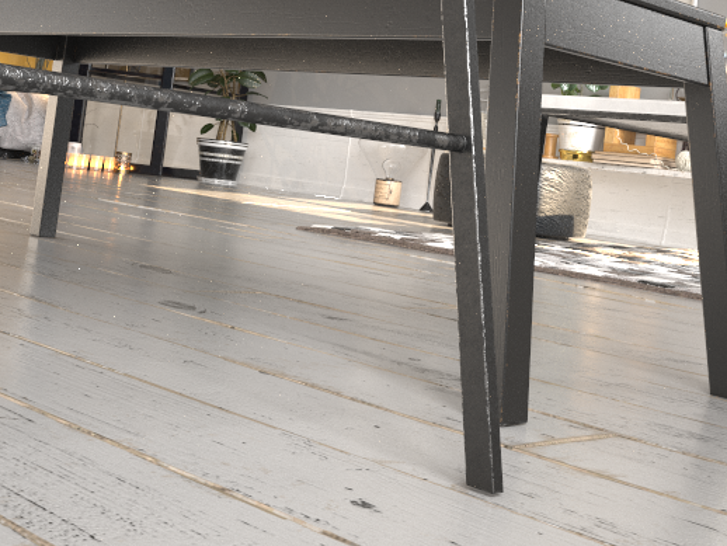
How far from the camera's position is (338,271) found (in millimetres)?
2643

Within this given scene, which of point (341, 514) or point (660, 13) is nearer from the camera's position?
point (341, 514)

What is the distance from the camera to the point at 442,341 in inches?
67.1

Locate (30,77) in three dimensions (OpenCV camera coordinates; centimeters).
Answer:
(-18, -11, 69)

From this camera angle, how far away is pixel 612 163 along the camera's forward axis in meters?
6.40

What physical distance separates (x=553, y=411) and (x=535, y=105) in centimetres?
31

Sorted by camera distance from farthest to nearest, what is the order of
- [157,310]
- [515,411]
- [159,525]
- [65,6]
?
[65,6] → [157,310] → [515,411] → [159,525]

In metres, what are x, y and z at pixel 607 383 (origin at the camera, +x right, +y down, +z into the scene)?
(0.29, 0.13, 1.49)

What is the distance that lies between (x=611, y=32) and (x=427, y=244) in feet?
7.77

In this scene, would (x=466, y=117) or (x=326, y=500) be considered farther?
(x=466, y=117)

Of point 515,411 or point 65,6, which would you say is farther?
point 65,6

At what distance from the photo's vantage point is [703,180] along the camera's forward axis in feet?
4.81

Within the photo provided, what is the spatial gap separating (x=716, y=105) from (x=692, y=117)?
0.03m

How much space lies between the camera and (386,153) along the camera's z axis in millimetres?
7511

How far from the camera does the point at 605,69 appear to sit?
5.20ft

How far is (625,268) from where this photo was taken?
12.0 ft

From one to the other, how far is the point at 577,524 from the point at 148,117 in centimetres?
764

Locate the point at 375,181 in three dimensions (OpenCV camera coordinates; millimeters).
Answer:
(78, -597, 8166)

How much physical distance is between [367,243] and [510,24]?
2536 millimetres

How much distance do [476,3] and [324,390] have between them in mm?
418

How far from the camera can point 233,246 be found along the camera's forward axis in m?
3.02

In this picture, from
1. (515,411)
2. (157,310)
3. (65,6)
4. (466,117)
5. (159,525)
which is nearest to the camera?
(159,525)

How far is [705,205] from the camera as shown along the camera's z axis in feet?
4.81
